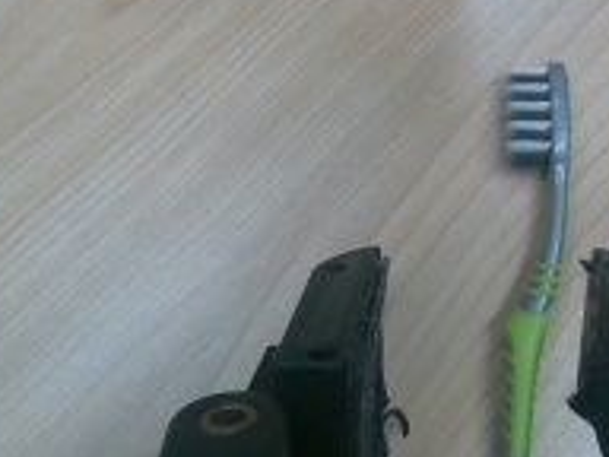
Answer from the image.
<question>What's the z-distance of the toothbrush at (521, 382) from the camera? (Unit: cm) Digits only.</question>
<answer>16.2</answer>
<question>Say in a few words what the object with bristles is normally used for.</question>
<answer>Cleaning teeth</answer>
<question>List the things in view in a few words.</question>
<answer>Toothbrush, black gripper jaws, wood-grain surface</answer>
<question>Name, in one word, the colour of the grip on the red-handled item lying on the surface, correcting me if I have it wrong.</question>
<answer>Green</answer>
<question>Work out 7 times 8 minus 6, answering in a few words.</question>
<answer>It equals 50</answer>
